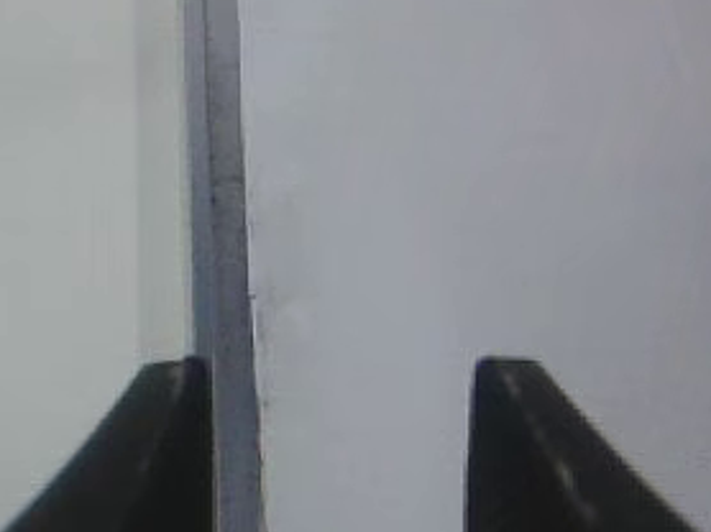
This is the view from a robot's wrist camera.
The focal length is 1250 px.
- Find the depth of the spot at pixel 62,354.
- About 37.9 centimeters
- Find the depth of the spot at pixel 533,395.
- About 11.0 centimeters
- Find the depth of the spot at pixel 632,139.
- About 41.5 centimeters
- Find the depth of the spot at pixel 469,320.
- About 39.5 centimeters
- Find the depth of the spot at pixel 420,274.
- About 39.6 centimeters
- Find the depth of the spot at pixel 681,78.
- About 42.2 centimeters
